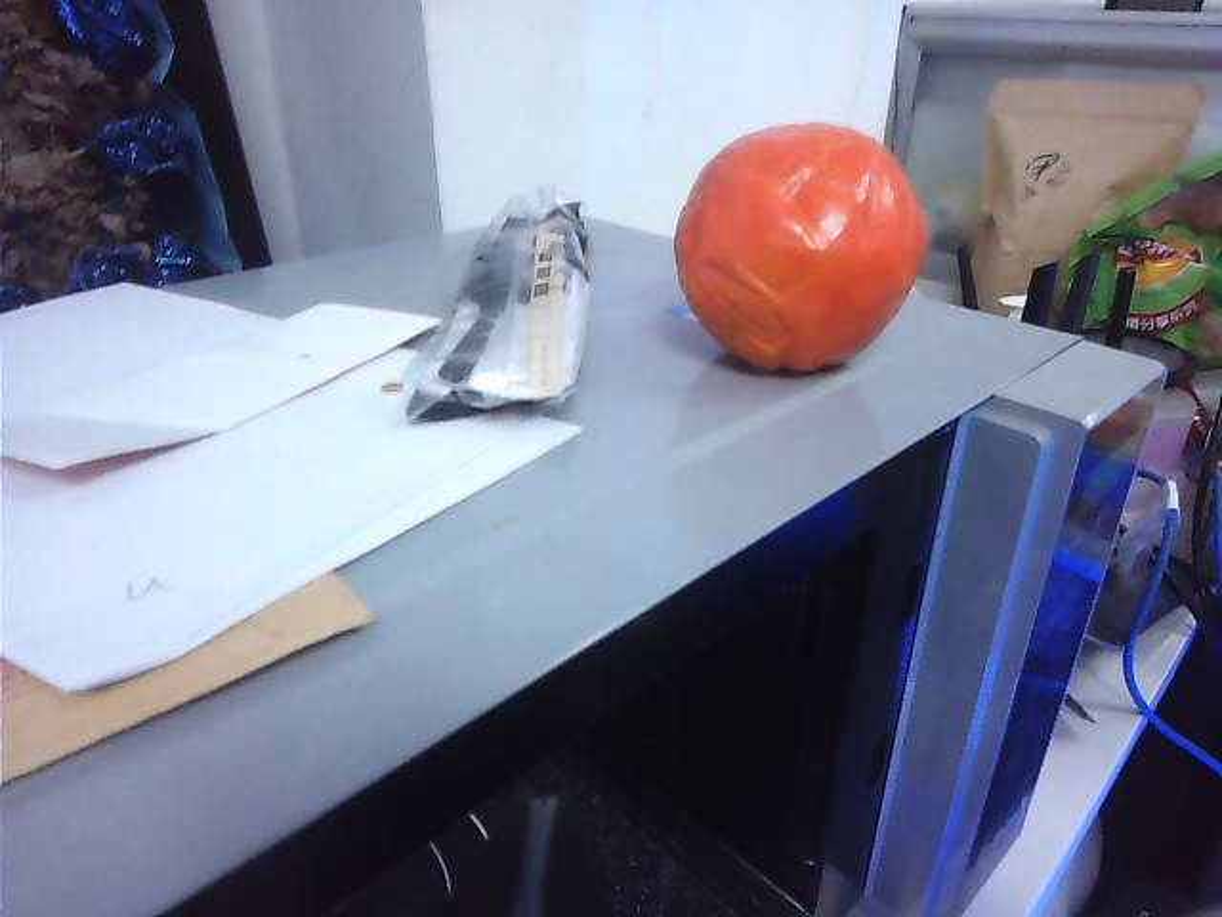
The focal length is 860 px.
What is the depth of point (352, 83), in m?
0.578
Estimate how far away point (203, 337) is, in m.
0.291
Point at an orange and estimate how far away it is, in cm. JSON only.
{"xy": [804, 245], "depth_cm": 24.1}
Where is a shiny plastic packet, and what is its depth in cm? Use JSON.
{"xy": [501, 304], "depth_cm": 30.1}
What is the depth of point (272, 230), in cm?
67.5
